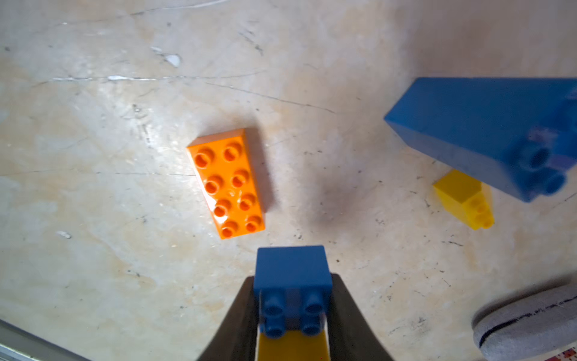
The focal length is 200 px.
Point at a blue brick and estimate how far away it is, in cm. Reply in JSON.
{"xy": [293, 281], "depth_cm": 8.1}
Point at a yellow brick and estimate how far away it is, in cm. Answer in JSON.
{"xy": [463, 194], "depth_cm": 14.7}
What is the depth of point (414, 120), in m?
0.12
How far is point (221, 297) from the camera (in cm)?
18.9
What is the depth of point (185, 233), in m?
0.16
